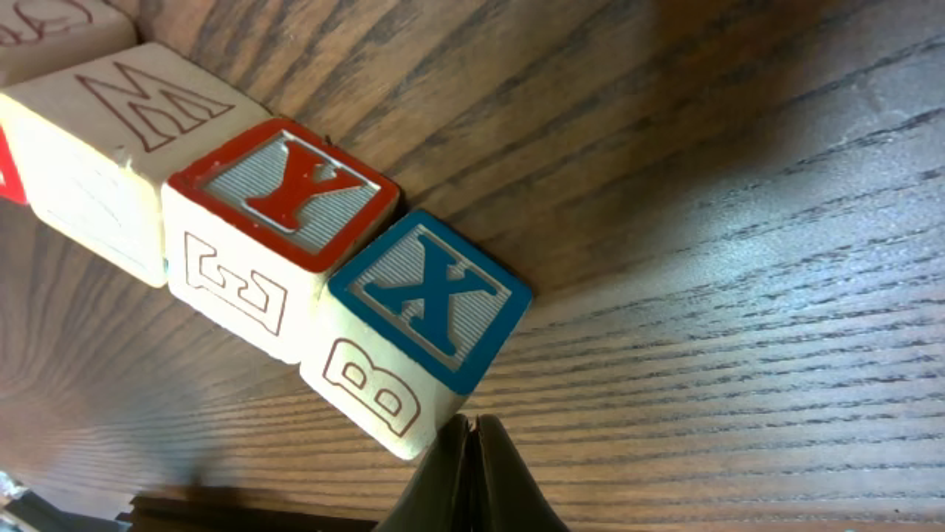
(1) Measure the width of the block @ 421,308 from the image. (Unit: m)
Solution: 0.031 m
